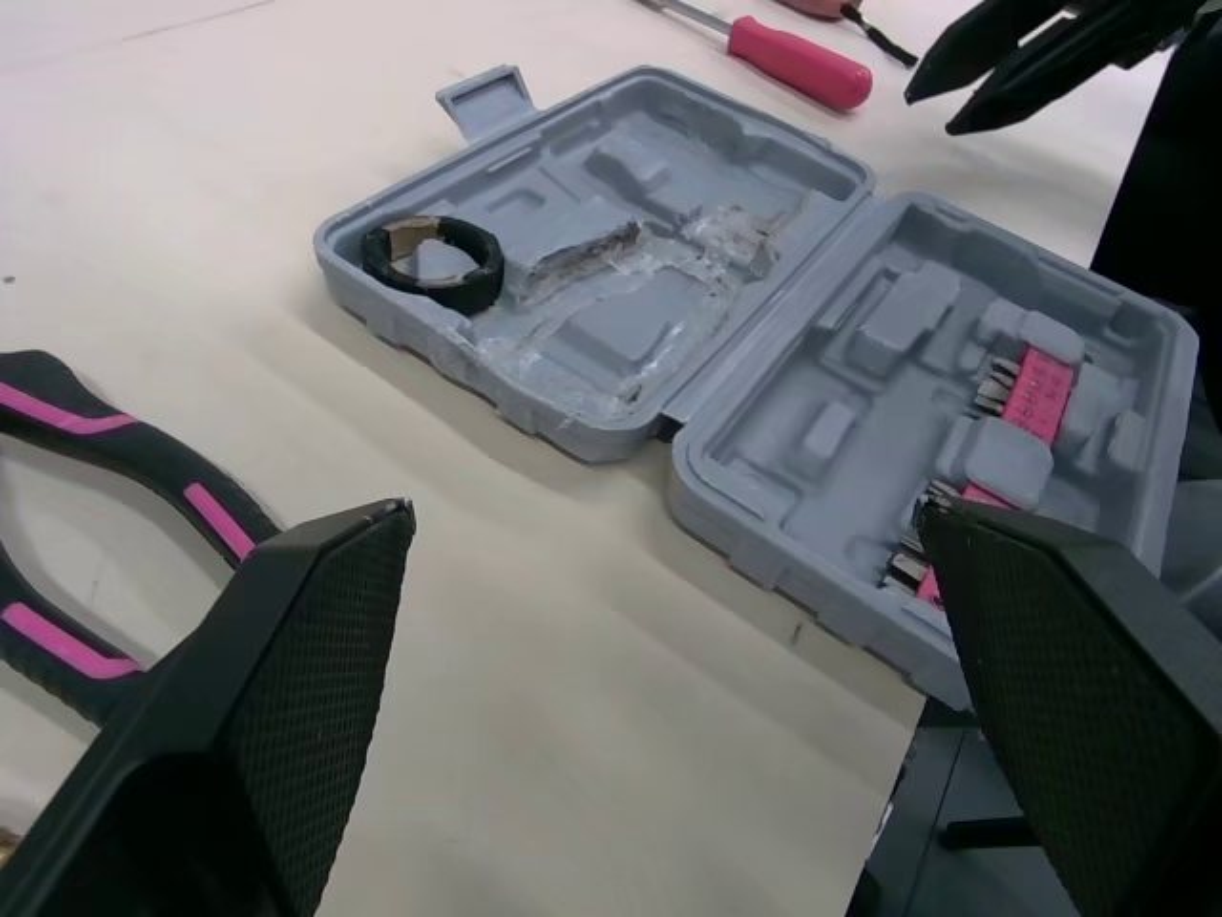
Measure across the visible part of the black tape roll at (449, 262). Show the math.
Physical size: about 4.6 cm
Endpoints: (368, 231), (502, 282)
Size in the image = sqrt((502 - 368)^2 + (282 - 231)^2) = 143 px
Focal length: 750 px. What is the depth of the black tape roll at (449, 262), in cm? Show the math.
Distance from the camera = focal length * physical size / size in the image = 750 * 4.6 / 143 = 24.1 cm
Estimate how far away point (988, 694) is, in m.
0.085
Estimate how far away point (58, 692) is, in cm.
14.6
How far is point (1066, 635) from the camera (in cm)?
6.9
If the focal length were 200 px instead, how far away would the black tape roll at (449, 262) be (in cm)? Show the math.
Distance from the camera = focal length * physical size / size in the image = 200 * 4.6 / 143 = 6.4 cm
